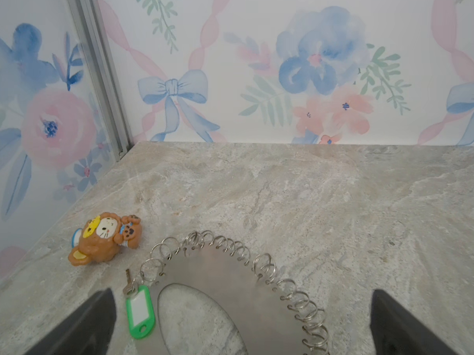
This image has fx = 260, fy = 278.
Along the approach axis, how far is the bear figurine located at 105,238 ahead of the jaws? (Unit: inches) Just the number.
5.7
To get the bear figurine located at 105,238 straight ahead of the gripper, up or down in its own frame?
down
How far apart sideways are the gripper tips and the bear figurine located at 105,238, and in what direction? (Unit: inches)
5.5 to the left
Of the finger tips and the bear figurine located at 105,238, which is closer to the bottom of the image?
the finger tips
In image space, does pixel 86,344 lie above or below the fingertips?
below
